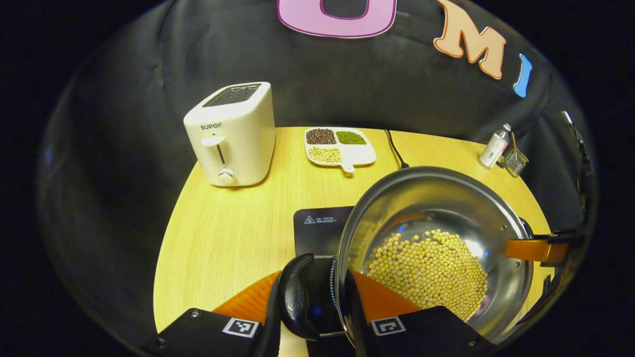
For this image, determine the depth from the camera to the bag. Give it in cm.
I can't tell, because I don't see any bag.
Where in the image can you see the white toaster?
(230, 133)
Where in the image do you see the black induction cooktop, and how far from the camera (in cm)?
(321, 225), 23cm
